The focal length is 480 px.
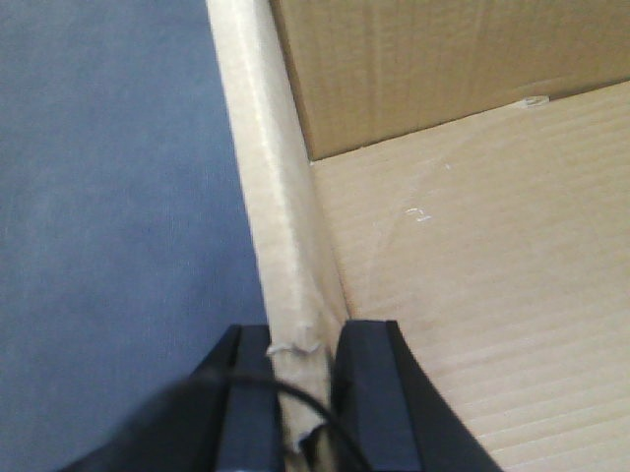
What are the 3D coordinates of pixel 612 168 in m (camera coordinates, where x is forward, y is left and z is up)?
(0.298, -0.189, 0.028)

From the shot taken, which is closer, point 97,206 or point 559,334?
point 559,334

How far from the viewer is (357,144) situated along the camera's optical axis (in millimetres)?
319

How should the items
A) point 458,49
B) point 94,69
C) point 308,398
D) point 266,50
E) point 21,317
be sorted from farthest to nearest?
point 94,69, point 21,317, point 458,49, point 266,50, point 308,398

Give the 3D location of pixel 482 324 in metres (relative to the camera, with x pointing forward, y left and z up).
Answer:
(0.268, -0.099, -0.061)

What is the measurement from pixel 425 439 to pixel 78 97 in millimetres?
634

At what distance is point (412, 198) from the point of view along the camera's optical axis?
0.30 meters

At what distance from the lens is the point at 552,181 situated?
0.30 m

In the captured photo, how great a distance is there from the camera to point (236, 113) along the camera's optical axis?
11.0 centimetres

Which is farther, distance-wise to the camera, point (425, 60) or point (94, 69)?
point (94, 69)

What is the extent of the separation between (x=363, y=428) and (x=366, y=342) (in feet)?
0.08

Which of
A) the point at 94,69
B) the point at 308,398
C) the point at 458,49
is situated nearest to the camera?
the point at 308,398

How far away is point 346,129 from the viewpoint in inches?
11.93

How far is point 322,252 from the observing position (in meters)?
0.14

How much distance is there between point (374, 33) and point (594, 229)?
0.560ft

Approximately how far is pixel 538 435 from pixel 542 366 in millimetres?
34

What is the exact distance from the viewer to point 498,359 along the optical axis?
0.854 feet

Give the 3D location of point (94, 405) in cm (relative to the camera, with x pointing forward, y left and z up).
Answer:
(40.5, 17.1, -15.8)

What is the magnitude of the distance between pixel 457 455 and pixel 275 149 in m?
0.07

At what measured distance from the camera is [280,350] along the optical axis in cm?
8.9

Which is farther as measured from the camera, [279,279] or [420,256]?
[420,256]

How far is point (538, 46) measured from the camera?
0.895 feet
